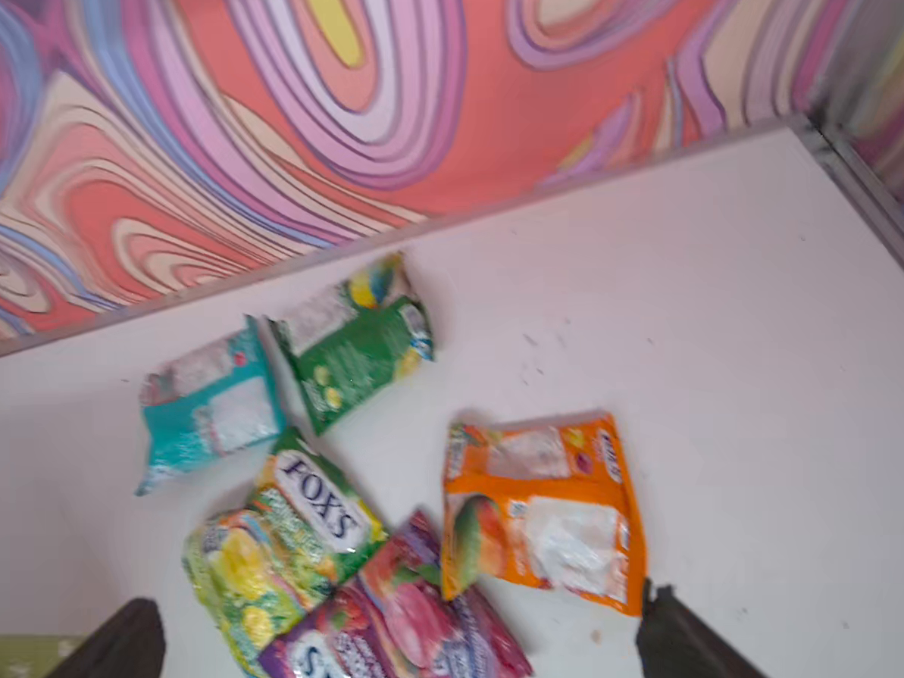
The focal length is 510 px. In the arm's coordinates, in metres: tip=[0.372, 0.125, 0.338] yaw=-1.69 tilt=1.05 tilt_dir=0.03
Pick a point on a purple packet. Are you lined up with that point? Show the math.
Purple packet: at (389, 654)
Where the gripper would land if it went straight down: (509, 669)
Error right in the image: about -0.079 m
Error up in the image: about 0.008 m
Image right, in the arm's axes = (cos(yaw), sin(yaw)) = (cos(-1.69), sin(-1.69)) = (-0.119, -0.993)
Image up, in the arm's axes = (-sin(yaw), cos(yaw)) = (0.993, -0.119)
Move = error right * image right + error up * image up = -0.079 * (-0.119, -0.993) + 0.008 * (0.993, -0.119) = (0.017, 0.077) m
Goal = tip + move = (0.372, 0.125) + (0.017, 0.077) = (0.389, 0.202) m
Distance to move = sqrt(0.017^2 + 0.077^2) = 0.079 m
Lined up (within 0.02 m)? 0.079 >= 0.02, so no
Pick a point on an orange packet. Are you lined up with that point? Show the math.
Orange packet: at (540, 510)
Where the gripper would land if it went straight down: (509, 669)
Error right in the image: about 0.032 m
Error up in the image: about 0.091 m
Image right, in the arm's axes = (cos(yaw), sin(yaw)) = (cos(-1.69), sin(-1.69)) = (-0.119, -0.993)
Image up, in the arm's axes = (-sin(yaw), cos(yaw)) = (0.993, -0.119)
Move = error right * image right + error up * image up = 0.032 * (-0.119, -0.993) + 0.091 * (0.993, -0.119) = (0.087, -0.043) m
Goal = tip + move = (0.372, 0.125) + (0.087, -0.043) = (0.459, 0.082) m
Distance to move = sqrt(0.087^2 + (-0.043)^2) = 0.097 m
Lined up (within 0.02 m)? 0.097 >= 0.02, so no
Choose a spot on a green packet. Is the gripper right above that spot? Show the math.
Green packet: at (354, 339)
Where the gripper would land if it went straight down: (509, 669)
Error right in the image: about -0.117 m
Error up in the image: about 0.249 m
Image right, in the arm's axes = (cos(yaw), sin(yaw)) = (cos(-1.69), sin(-1.69)) = (-0.119, -0.993)
Image up, in the arm's axes = (-sin(yaw), cos(yaw)) = (0.993, -0.119)
Move = error right * image right + error up * image up = -0.117 * (-0.119, -0.993) + 0.249 * (0.993, -0.119) = (0.261, 0.087) m
Goal = tip + move = (0.372, 0.125) + (0.261, 0.087) = (0.633, 0.212) m
Distance to move = sqrt(0.261^2 + 0.087^2) = 0.275 m
Lined up (within 0.02 m)? 0.275 >= 0.02, so no
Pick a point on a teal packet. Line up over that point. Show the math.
Teal packet: at (207, 399)
Where the gripper would land if it went straight down: (509, 669)
Error right in the image: about -0.268 m
Error up in the image: about 0.209 m
Image right, in the arm's axes = (cos(yaw), sin(yaw)) = (cos(-1.69), sin(-1.69)) = (-0.119, -0.993)
Image up, in the arm's axes = (-sin(yaw), cos(yaw)) = (0.993, -0.119)
Move = error right * image right + error up * image up = -0.268 * (-0.119, -0.993) + 0.209 * (0.993, -0.119) = (0.239, 0.241) m
Goal = tip + move = (0.372, 0.125) + (0.239, 0.241) = (0.611, 0.366) m
Distance to move = sqrt(0.239^2 + 0.241^2) = 0.339 m
Lined up to begin with (within 0.02 m)? 0.339 >= 0.02, so no
